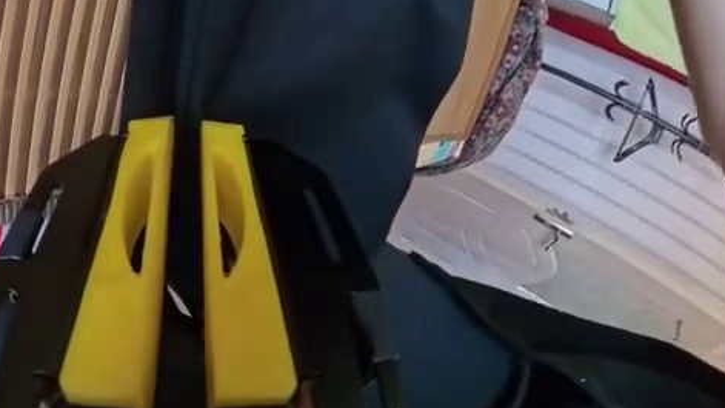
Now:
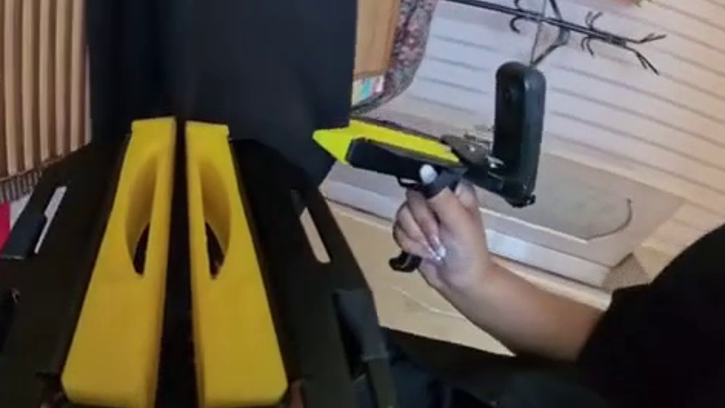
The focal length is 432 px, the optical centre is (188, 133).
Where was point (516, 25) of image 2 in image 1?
[612, 112]
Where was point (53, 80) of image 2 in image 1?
[73, 106]
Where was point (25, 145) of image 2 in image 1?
[29, 164]
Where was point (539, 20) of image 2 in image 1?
[635, 112]
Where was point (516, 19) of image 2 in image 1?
[613, 105]
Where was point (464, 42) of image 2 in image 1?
[556, 119]
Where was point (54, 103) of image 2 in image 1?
[71, 131]
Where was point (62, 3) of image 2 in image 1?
[97, 23]
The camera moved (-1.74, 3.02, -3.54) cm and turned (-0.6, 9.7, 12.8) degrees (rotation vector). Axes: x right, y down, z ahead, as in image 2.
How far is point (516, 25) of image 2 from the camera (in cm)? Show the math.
In image 1: (612, 112)
Lens distortion: too large to triangulate
Estimated depth ≈ 207.8 cm
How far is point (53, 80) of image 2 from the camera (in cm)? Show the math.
In image 1: (73, 106)
Lens distortion: small
With the camera's turn undone = (73, 106) rotated by (0.6, -9.7, -12.8) degrees = (-13, 136)
Shift in x = -13 - 53 = -66 px
Pixels from centre = -13 - 188 = -201 px
Depth = (focal length × move right - pixels from centre × move ahead) / shift = (432 × (-1.74) - (-201) × (-3.54)) / (-66) = (-751.68 - 711.54) / (-66) = -1463.22 / (-66) = 22.2 cm
